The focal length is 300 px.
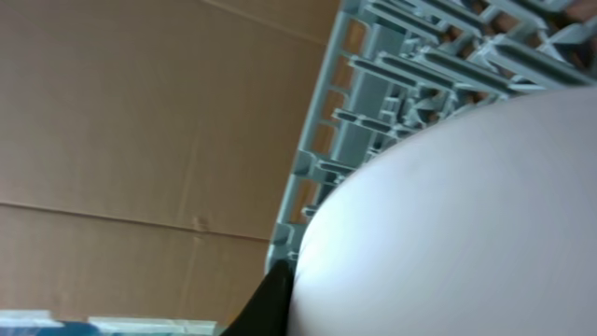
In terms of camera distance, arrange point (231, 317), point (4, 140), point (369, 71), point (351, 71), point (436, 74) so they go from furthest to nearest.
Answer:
point (231, 317), point (4, 140), point (351, 71), point (369, 71), point (436, 74)

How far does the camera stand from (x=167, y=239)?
1.799 feet

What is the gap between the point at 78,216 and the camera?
49.8 cm

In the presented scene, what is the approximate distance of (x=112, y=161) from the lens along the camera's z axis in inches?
19.15

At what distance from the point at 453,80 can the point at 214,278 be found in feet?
1.77

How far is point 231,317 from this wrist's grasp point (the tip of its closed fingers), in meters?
0.62

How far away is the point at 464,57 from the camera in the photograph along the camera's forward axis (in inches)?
10.96

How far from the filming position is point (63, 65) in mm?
434

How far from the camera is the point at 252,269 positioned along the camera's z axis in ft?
2.01

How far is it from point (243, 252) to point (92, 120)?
34.4 centimetres

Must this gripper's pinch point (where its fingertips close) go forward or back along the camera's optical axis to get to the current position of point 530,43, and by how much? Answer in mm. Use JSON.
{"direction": "forward", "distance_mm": 120}

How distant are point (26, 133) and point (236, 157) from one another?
310 mm

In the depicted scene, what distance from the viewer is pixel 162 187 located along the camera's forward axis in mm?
519

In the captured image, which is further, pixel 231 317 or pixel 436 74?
pixel 231 317

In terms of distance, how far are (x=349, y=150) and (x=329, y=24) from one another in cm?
26.4

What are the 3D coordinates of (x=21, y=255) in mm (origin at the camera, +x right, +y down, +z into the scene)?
(-459, 143, 494)

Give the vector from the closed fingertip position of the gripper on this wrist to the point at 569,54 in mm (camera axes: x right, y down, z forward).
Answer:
(164, -103, 87)

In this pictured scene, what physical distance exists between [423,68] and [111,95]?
44.5 centimetres

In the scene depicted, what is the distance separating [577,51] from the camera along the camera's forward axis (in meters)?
0.18

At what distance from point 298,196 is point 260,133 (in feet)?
0.65

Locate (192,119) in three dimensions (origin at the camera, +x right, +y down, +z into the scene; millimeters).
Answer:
(-179, -81, 499)

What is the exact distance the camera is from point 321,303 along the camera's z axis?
6.7cm

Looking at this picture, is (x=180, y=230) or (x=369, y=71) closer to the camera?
(x=369, y=71)

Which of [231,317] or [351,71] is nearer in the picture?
[351,71]

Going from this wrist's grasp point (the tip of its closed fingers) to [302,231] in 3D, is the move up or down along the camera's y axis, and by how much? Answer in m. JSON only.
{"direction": "down", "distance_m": 0.045}

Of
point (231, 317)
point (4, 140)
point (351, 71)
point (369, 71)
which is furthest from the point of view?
point (231, 317)

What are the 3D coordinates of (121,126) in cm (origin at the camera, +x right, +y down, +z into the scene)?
(-28.3, -6.6, 47.5)
